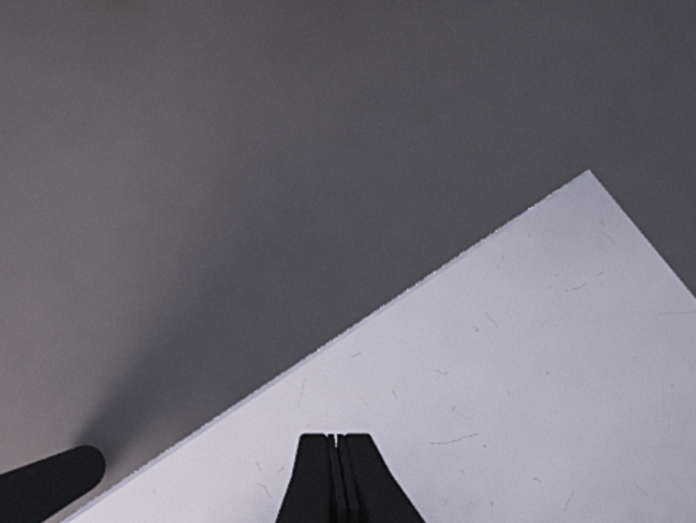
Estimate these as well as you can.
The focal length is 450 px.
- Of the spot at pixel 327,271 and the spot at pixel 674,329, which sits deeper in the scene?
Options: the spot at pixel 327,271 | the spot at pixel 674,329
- the spot at pixel 327,271
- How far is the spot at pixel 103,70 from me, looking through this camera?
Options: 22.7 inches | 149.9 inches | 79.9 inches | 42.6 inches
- 42.6 inches
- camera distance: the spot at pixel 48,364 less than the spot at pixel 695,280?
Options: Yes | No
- Yes
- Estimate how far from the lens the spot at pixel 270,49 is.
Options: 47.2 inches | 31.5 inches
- 47.2 inches
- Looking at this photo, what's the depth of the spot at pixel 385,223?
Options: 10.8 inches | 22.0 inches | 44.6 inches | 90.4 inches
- 44.6 inches
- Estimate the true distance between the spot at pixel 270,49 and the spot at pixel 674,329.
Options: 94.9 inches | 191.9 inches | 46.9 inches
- 46.9 inches
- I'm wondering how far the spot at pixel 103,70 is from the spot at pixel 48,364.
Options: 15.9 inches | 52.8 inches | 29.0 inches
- 29.0 inches
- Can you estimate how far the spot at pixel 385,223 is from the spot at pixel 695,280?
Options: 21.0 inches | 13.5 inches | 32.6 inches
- 32.6 inches
